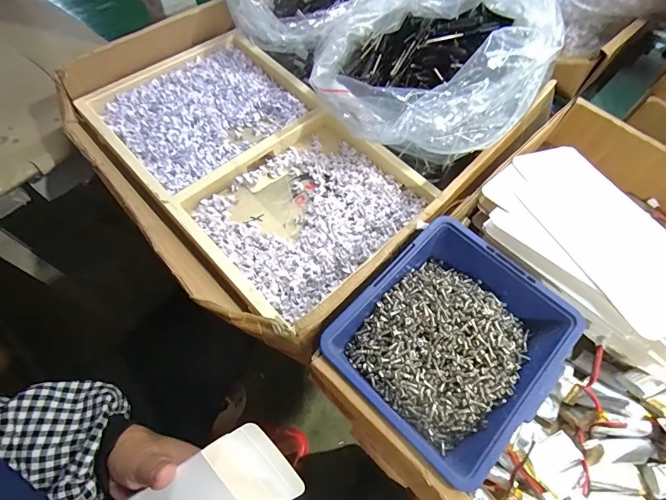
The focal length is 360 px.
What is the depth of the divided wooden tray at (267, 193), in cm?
34.9
